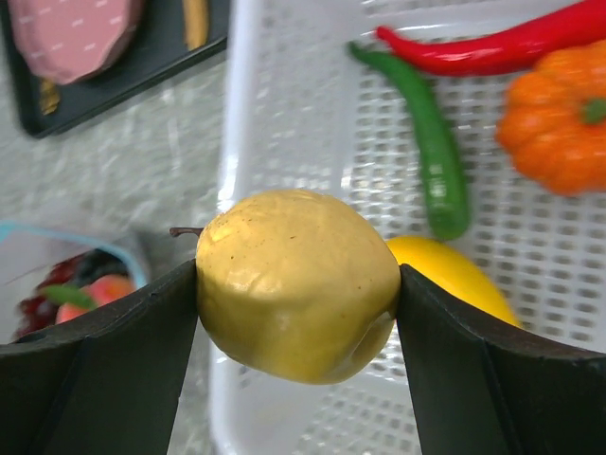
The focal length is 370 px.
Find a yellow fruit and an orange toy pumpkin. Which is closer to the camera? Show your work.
Yellow fruit: pixel (436, 261), depth ≈ 24.1 cm
Orange toy pumpkin: pixel (552, 127), depth ≈ 19.3 cm
Comparison: 19.3 < 24.1
Closer to the camera: orange toy pumpkin
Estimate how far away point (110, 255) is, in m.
0.371
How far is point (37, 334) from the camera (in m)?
0.078
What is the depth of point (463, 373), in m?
0.078
